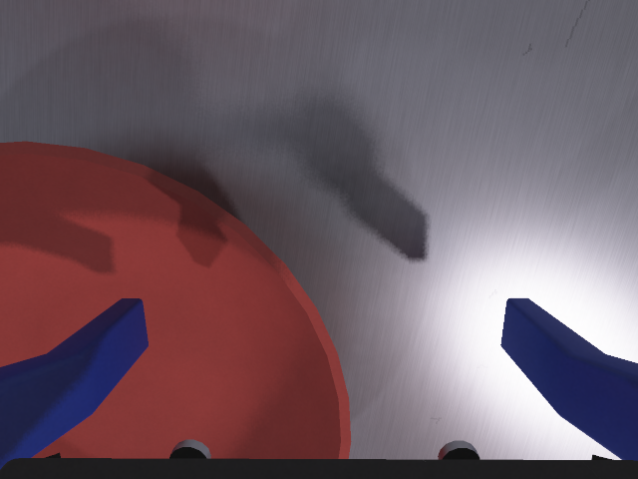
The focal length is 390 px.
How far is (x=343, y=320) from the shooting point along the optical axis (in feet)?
0.482

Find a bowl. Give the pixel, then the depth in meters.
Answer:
(201, 307), 0.141 meters

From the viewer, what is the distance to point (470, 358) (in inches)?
5.91

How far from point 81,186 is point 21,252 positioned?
1.70 inches

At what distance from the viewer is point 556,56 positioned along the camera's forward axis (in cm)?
12.6

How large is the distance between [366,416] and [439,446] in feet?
0.109

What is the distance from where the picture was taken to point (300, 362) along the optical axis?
12.6 centimetres

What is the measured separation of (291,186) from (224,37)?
0.052 m

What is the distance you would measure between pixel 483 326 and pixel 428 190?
0.187 ft

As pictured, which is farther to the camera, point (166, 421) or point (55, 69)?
point (166, 421)

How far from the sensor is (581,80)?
128 millimetres

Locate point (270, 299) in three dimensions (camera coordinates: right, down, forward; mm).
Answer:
(-15, 19, 123)

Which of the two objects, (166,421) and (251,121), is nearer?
(251,121)

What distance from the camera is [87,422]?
0.500 ft

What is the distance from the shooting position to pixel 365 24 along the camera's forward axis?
0.124m

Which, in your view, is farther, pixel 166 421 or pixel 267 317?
pixel 166 421

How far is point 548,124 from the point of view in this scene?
131mm

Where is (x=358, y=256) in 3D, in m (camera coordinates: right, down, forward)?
(0.014, 0.006, 0.141)
